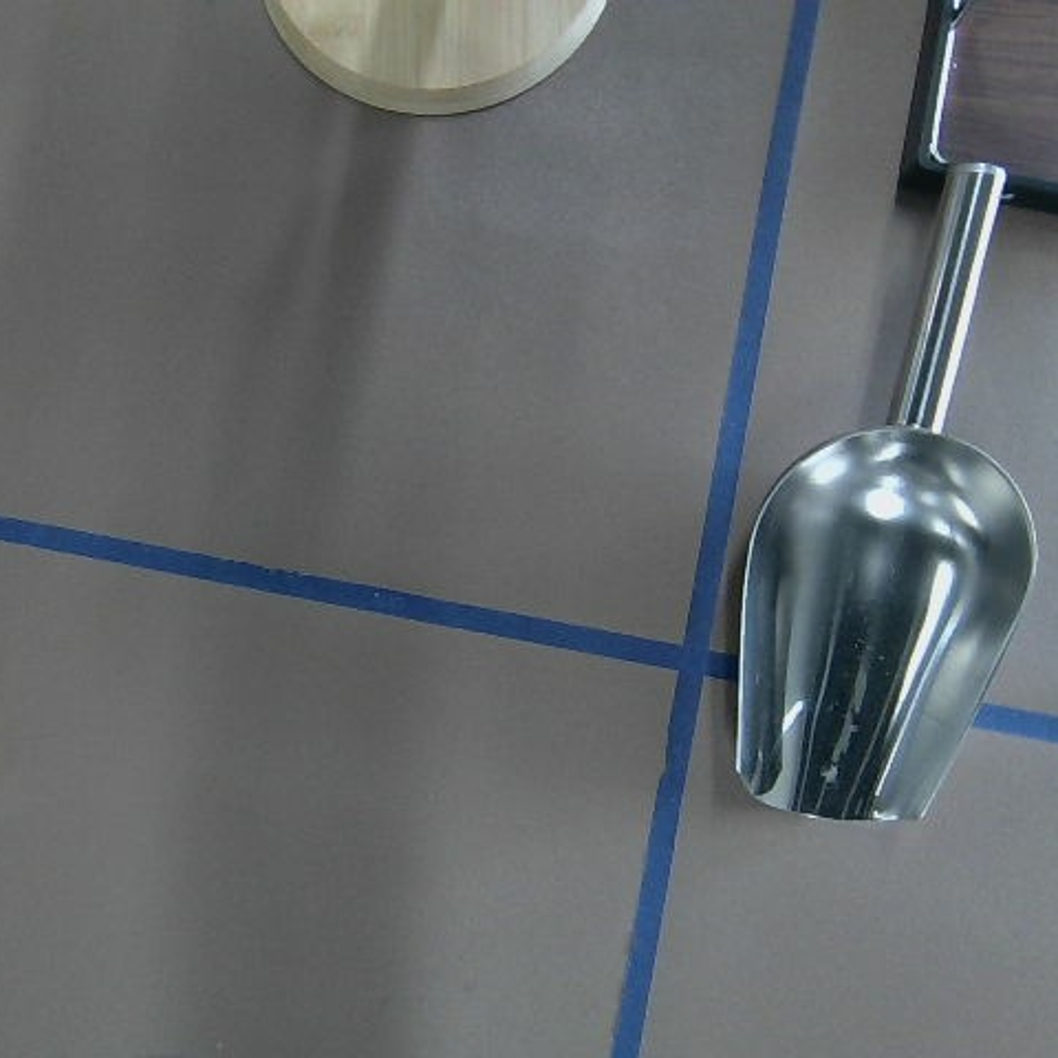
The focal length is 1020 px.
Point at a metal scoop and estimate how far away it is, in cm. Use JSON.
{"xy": [887, 627], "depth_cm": 35.8}
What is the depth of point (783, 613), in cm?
36.8
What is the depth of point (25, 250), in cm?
42.6
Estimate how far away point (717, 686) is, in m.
0.396
